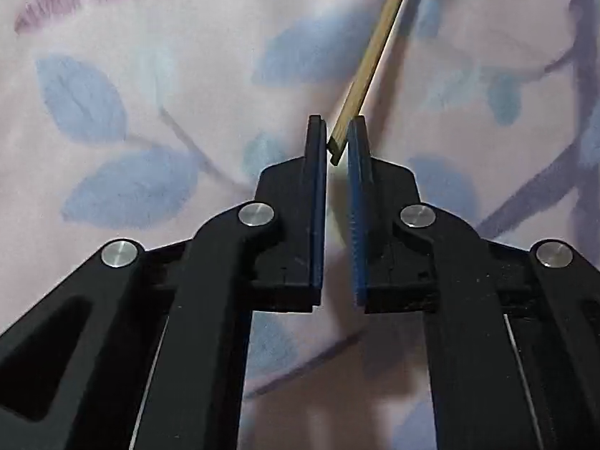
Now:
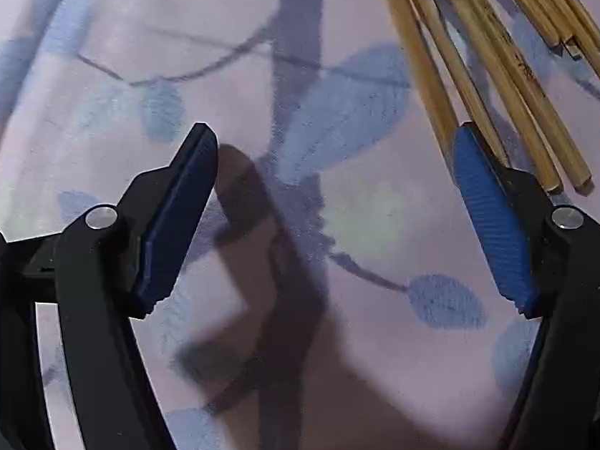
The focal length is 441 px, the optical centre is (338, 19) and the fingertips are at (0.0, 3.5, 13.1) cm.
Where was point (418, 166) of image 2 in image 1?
out of view
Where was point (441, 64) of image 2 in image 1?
out of view
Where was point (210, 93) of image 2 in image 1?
[539, 94]
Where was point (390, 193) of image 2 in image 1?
out of view
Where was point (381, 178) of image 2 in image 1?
out of view
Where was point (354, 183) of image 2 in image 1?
out of view
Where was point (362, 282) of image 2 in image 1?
out of view
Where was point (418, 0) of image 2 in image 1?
out of view
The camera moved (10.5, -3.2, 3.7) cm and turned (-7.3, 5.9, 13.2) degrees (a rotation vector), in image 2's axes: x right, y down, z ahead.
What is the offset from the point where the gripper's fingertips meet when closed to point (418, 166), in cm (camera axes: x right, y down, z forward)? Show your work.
Same point in image 1: out of view, so can't triangulate
Estimated depth: about 13.0 cm
Right of the camera: about 2.5 cm
Down from the camera: about 4.6 cm
From the fingertips = (right, down, depth) - fingertips = (2.5, 4.6, 13.0) - (0.0, 3.5, 13.1) = (2.5, 1.1, -0.1) cm
Is that point where the fingertips would close? maybe
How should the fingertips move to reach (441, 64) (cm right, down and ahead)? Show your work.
Same point in image 1: out of view, so can't triangulate
Estimated depth: about 14.6 cm
Right of the camera = (x - centre x) * depth / focal length = (441 - 338) * 14.6 / 441 = 3.4 cm
Down from the camera = (y - centre y) * depth / focal length = (64 - 19) * 14.6 / 441 = 1.5 cm
From the fingertips = (right, down, depth) - fingertips = (3.4, 1.5, 14.6) - (0.0, 3.5, 13.1) = (3.4, -2.0, 1.5) cm
Is that point where the fingertips would close? no
